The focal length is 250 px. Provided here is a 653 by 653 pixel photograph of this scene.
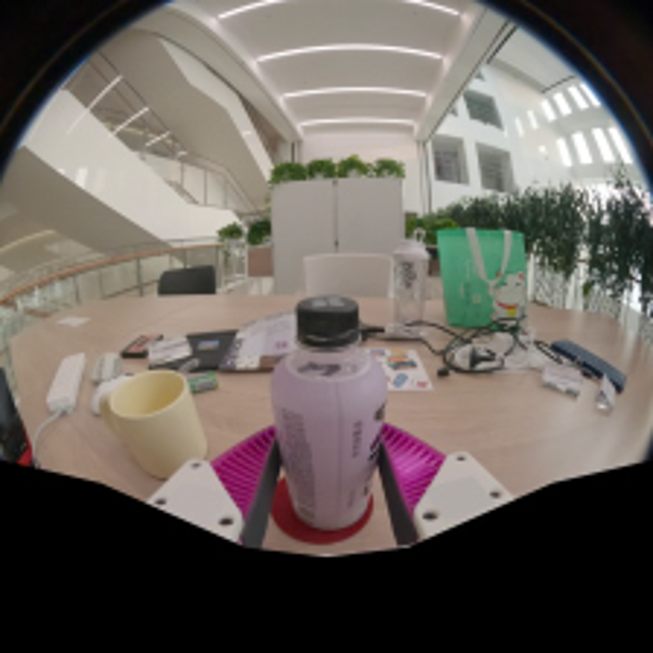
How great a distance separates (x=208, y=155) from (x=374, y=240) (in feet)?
15.698

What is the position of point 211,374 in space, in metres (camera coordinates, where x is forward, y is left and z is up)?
(0.376, 0.188, -0.080)

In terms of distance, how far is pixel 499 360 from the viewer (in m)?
0.396

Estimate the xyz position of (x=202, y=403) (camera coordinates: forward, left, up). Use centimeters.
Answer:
(31.8, 17.8, -11.2)

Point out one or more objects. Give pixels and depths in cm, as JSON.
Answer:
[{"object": "bottle", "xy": [327, 415], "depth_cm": 9.9}, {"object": "table", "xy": [438, 409], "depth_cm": 30.1}, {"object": "yellow cup", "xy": [155, 421], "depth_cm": 16.7}]

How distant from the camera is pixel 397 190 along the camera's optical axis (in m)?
2.563

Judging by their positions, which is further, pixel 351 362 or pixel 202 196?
pixel 202 196

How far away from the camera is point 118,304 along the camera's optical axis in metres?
1.053

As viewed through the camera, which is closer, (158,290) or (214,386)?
(214,386)

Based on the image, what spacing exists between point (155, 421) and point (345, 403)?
175 millimetres

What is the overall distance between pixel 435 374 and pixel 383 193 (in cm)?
275.6

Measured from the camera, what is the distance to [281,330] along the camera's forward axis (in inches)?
21.44

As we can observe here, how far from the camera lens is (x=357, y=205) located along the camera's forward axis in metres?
2.679

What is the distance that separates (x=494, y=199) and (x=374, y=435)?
14.577 feet

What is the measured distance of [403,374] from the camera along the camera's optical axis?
0.396 metres

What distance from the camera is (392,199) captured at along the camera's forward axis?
8.541 ft

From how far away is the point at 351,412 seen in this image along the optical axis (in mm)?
100

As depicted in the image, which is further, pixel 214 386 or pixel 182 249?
pixel 182 249
